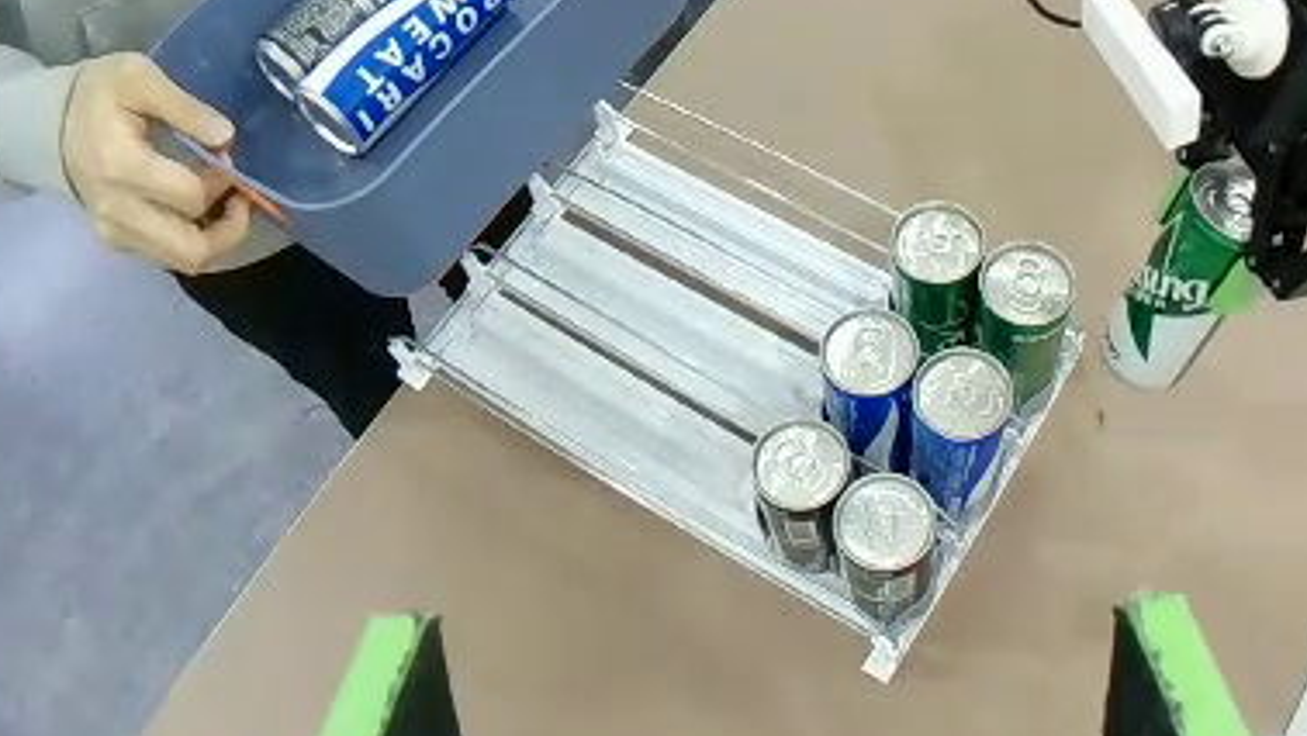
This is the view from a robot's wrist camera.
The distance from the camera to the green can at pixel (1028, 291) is 65.0cm.
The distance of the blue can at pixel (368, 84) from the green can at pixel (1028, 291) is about 37.2cm.
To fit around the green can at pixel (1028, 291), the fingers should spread 4.6cm.
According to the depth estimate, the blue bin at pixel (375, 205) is 57.6cm from the camera.
